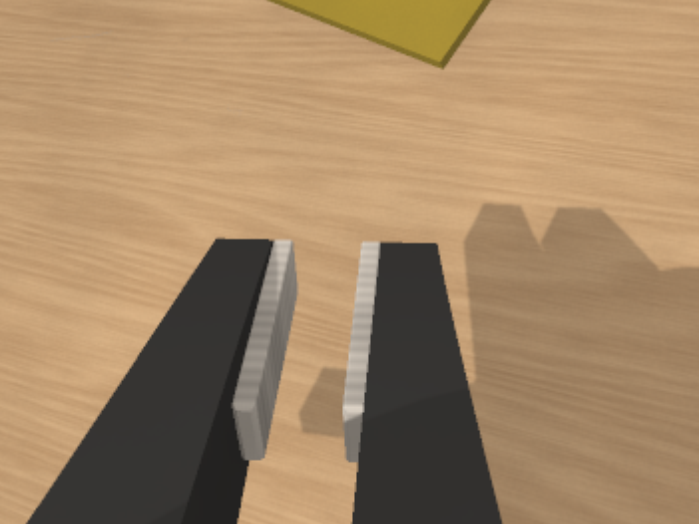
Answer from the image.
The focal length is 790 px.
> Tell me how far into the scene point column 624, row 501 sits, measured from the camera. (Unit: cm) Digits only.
13.2
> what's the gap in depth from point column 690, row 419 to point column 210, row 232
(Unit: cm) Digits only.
5.0
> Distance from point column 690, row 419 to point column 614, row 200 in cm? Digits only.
4.3
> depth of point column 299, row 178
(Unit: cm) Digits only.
17.9
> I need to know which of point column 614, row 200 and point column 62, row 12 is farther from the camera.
point column 62, row 12
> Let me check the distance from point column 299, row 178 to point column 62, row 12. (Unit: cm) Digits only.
10.3
